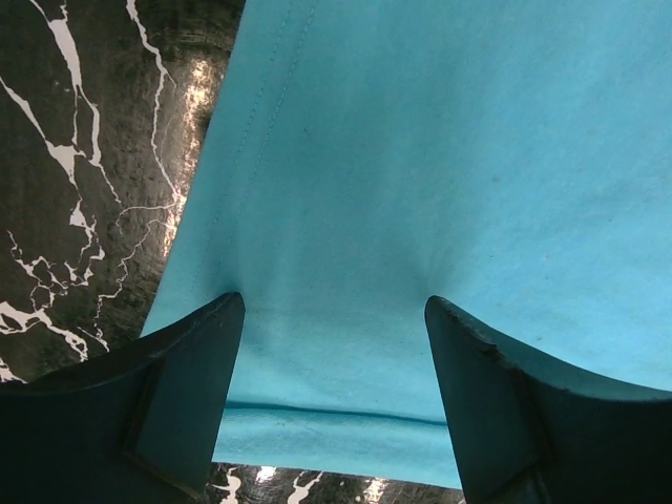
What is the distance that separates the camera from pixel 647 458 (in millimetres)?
50

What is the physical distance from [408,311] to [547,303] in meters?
0.056

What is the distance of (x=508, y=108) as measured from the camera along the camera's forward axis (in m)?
0.130

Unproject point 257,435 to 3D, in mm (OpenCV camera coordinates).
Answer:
(-34, 78, 176)

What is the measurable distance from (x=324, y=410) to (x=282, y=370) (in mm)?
29

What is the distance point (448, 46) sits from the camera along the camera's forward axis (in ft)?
0.396

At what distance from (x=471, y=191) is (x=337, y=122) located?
5.2 centimetres

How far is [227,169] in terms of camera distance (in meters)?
0.132

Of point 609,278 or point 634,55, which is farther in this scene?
point 609,278

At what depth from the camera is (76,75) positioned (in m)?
0.117

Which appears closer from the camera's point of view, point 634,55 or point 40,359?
point 634,55

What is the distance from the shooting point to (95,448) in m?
0.063

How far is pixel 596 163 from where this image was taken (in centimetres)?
13.9

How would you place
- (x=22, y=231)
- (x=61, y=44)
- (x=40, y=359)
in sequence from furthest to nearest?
(x=40, y=359) > (x=22, y=231) > (x=61, y=44)

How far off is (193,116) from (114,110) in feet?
0.076

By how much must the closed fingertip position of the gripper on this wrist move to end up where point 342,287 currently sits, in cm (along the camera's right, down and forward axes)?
(0.4, -0.8, 0.4)

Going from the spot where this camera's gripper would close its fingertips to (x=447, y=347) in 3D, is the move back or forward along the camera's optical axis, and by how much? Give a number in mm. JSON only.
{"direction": "back", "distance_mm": 22}

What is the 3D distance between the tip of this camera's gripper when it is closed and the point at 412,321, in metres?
0.035

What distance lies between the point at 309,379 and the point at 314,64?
11.9 centimetres

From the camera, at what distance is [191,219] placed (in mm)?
138

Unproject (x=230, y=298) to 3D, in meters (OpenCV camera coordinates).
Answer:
(-0.037, 0.015, 0.142)

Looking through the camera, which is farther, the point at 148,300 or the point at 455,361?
the point at 148,300

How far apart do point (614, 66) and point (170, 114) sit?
5.45 inches

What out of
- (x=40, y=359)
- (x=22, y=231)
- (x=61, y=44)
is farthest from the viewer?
(x=40, y=359)

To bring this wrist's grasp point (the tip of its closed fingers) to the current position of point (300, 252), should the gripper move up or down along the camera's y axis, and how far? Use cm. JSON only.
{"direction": "up", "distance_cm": 2.0}

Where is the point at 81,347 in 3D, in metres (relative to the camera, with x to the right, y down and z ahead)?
(-0.099, 0.035, 0.156)

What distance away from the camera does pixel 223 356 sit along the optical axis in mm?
130
